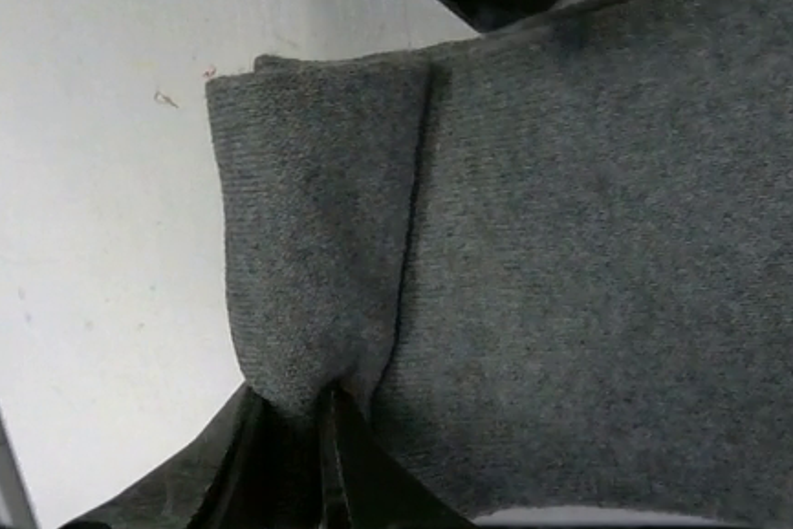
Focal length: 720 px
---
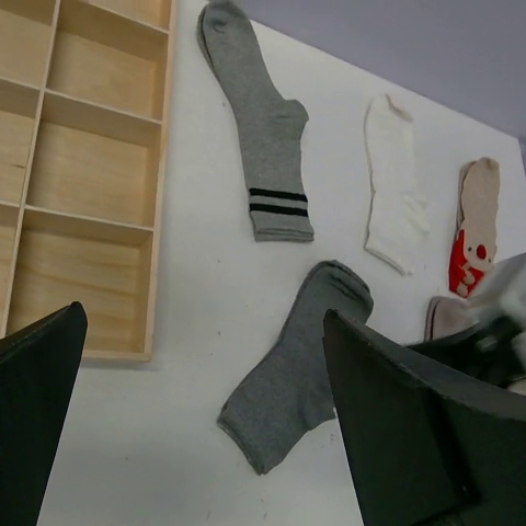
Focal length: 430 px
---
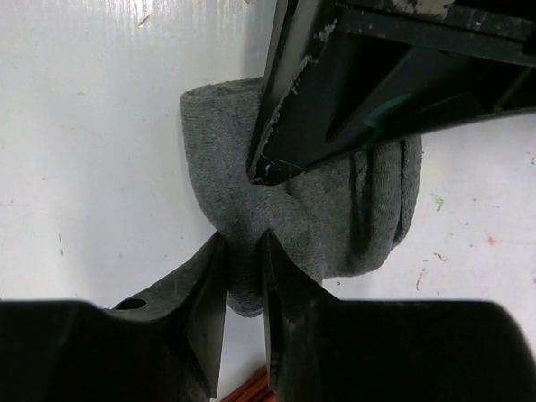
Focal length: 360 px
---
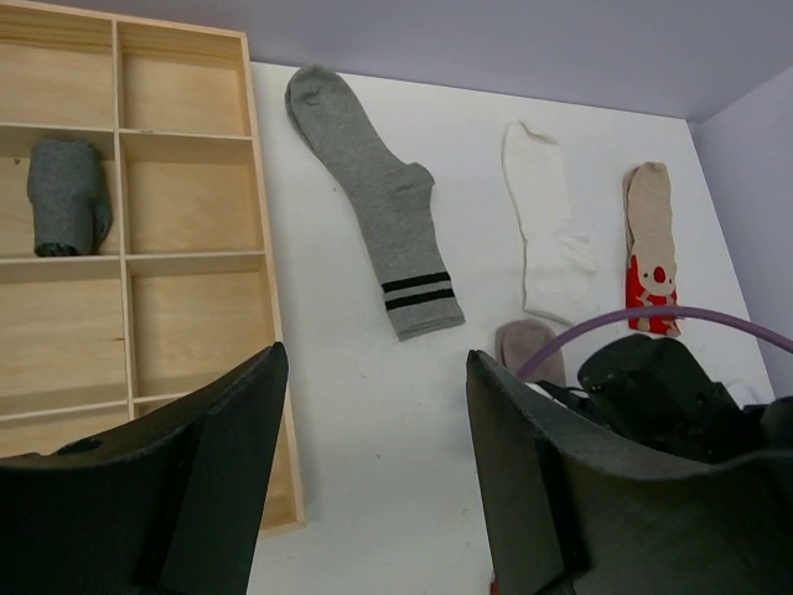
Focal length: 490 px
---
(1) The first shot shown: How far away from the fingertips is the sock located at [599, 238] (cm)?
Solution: From the fingertips, the distance to the sock located at [599, 238] comes to 6.7 cm.
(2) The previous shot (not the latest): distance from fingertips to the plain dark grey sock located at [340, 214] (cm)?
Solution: Measured from the fingertips, the plain dark grey sock located at [340, 214] is 4.3 cm away.
